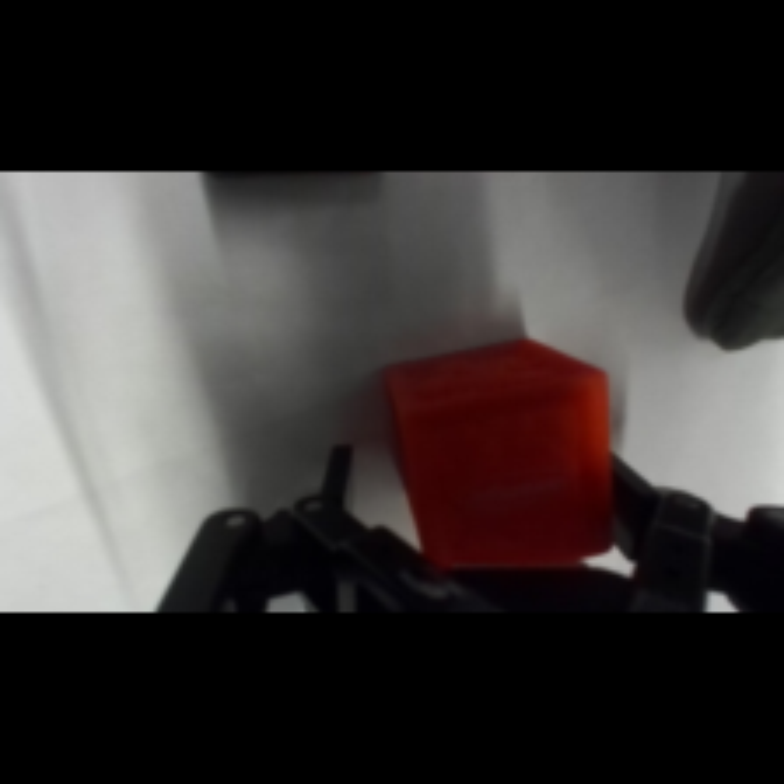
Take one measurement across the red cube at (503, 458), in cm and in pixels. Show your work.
Actual span ≈ 5.4 cm
Endpoints: (405, 474), (605, 442)
Span in pixels = √((605 − 405)² + (474 − 442)²) = 203 px
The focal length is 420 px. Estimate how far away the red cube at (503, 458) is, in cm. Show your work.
Depth = focal length × actual span / span in pixels = 420 × 5.4 / 203 = 11.2 cm
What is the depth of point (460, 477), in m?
0.111
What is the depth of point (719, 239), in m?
0.141
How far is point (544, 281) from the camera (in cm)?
14.3
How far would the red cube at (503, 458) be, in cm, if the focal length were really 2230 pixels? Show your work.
Depth = focal length × actual span / span in pixels = 2230 × 5.4 / 203 = 59.3 cm
